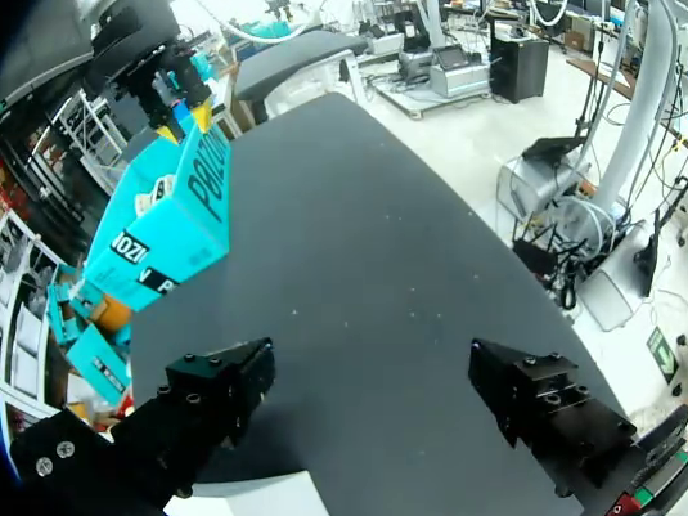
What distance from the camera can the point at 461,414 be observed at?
227 millimetres

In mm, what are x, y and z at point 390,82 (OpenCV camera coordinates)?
(367, -1511, 1975)

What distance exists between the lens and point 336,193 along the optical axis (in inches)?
17.34

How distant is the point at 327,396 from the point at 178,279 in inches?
13.69

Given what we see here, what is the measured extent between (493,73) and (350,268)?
86.10 inches

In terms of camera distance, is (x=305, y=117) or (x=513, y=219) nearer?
(x=305, y=117)

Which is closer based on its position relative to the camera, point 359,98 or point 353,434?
point 353,434

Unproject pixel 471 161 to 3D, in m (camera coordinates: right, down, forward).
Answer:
(0.719, -0.552, 1.362)

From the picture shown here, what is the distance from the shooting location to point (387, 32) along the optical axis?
7.833ft

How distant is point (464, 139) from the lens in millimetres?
1474

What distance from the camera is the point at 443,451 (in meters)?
0.212

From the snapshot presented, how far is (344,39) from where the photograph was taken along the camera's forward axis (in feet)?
3.730

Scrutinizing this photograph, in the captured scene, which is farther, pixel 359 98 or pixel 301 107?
pixel 359 98

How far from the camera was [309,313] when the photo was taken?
34.2cm

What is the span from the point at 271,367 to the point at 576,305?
109.0cm

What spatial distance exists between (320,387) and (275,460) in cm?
11.4

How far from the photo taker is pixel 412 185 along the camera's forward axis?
0.402 meters
